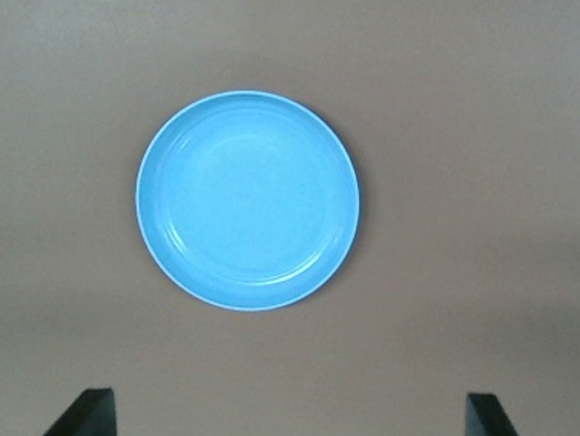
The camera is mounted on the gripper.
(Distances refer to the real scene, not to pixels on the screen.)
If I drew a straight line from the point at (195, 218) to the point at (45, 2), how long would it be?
about 0.238 m

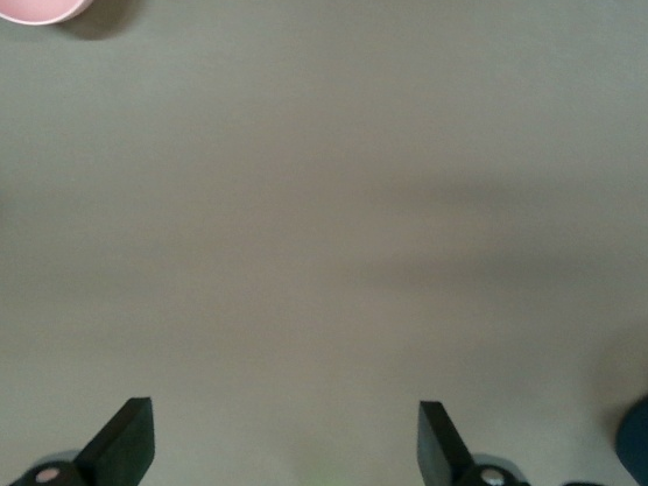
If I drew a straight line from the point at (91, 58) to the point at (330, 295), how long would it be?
about 0.374 m

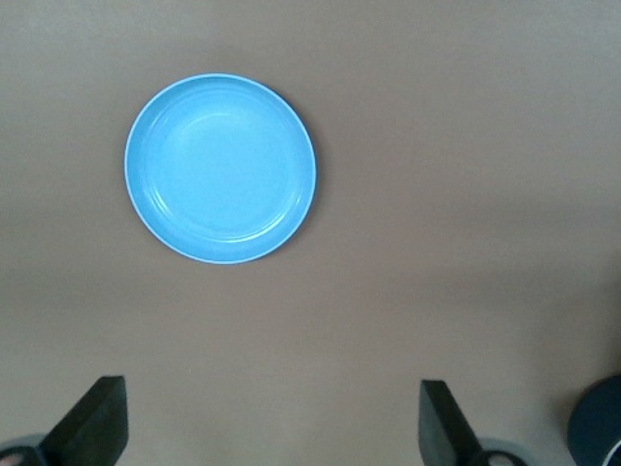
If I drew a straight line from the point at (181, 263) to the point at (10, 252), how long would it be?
about 0.202 m

